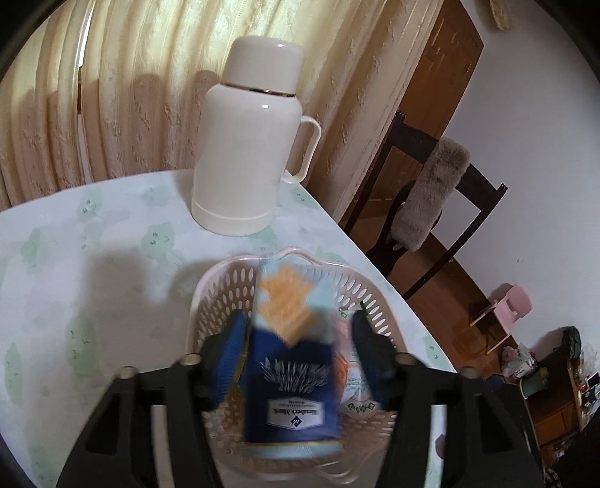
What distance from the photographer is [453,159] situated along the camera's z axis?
50.4cm

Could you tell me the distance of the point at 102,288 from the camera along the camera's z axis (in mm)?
181

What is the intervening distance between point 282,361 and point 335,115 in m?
1.111

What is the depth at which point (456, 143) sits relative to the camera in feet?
1.618

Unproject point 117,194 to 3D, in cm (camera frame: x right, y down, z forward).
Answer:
(-27.8, -9.4, 26.4)

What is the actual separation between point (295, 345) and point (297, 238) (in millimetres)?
239

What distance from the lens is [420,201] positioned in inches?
23.11

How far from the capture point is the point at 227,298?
181 millimetres

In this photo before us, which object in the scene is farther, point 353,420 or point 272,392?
point 353,420

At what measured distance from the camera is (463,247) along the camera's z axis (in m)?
1.699

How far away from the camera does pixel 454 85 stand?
1151mm

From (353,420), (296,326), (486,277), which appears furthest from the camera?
(486,277)

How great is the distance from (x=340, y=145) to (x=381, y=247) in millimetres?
558

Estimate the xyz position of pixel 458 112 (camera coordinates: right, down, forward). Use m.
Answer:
(1.397, -1.251, 1.375)

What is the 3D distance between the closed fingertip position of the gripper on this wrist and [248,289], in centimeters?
7.6

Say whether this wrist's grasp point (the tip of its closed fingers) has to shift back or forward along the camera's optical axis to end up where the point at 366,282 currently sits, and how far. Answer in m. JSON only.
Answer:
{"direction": "forward", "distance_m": 0.082}

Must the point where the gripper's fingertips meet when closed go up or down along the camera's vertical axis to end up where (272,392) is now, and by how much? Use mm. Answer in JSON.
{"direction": "down", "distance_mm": 25}

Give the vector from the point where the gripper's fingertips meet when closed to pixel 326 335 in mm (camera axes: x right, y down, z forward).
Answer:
(14, 7, -15)

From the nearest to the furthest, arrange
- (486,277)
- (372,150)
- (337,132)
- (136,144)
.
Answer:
(136,144), (337,132), (372,150), (486,277)

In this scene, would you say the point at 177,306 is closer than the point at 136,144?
Yes

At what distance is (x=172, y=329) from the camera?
0.189 meters

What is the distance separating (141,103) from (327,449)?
88.0cm

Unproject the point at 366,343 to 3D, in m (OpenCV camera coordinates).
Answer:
(0.028, 0.036, 0.086)

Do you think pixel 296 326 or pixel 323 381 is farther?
pixel 296 326

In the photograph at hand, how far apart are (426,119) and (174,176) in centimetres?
178.9

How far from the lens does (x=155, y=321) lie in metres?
0.187

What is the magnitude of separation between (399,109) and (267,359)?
1.562 m
